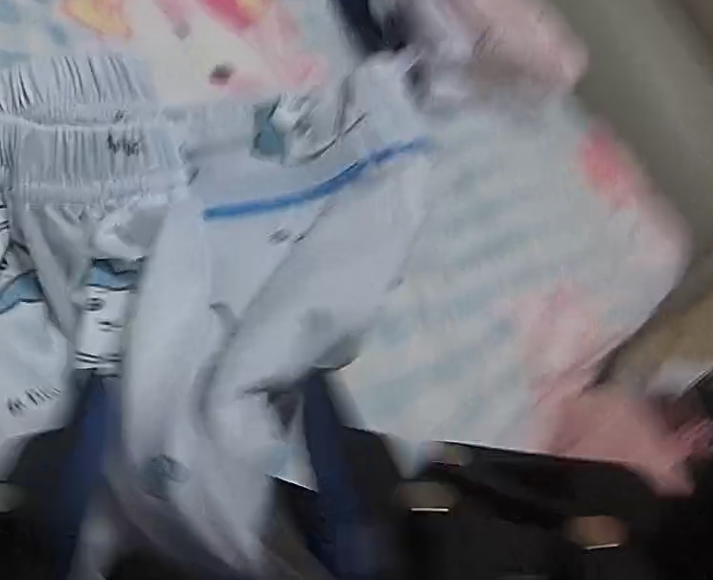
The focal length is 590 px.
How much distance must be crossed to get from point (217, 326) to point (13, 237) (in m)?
0.053

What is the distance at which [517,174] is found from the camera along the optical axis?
0.462m

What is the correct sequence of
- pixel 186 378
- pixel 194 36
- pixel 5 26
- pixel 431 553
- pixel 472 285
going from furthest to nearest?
pixel 472 285
pixel 194 36
pixel 5 26
pixel 186 378
pixel 431 553

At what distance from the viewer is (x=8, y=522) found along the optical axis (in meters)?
0.066

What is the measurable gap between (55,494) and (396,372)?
0.195 meters

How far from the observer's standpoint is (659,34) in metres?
0.782

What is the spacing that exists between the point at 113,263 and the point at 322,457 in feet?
0.221

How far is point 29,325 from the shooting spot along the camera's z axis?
0.120 metres

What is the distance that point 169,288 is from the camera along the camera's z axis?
0.119 meters

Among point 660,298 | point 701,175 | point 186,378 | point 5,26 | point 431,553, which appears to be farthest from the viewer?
point 701,175

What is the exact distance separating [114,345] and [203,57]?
0.220 metres

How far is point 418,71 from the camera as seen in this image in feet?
1.467

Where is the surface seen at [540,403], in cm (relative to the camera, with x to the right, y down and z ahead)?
(13.4, 8.1, 40.6)

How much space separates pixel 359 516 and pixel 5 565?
0.049 meters

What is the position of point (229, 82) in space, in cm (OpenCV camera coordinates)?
(-6.4, -10.8, 29.1)

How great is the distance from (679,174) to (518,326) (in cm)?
58.3

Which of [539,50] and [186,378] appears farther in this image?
[539,50]

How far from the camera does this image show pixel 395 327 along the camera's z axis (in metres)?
0.269

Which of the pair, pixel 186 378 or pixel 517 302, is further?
pixel 517 302

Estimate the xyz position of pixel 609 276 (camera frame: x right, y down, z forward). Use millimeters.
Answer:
(238, -7, 513)

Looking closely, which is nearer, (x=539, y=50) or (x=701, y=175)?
(x=539, y=50)

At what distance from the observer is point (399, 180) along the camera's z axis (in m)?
0.136

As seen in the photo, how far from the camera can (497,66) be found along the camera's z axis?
1.498ft
